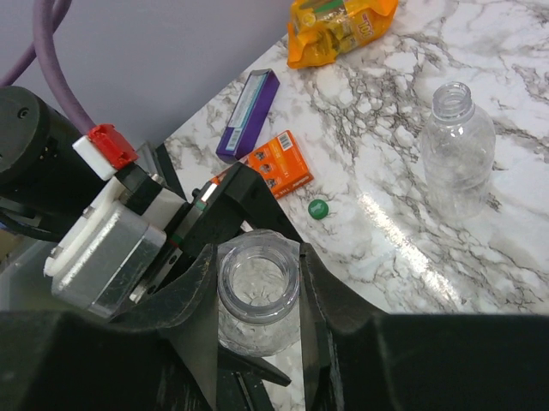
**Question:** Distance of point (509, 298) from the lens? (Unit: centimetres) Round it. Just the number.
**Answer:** 37

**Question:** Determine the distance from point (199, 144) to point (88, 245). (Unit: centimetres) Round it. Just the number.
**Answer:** 60

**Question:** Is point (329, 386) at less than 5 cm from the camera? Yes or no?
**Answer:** No.

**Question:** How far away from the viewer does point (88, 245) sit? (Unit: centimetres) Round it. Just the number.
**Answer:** 14

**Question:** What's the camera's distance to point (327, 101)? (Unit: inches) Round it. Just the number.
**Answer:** 23

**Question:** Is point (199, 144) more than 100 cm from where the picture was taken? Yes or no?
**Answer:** No.

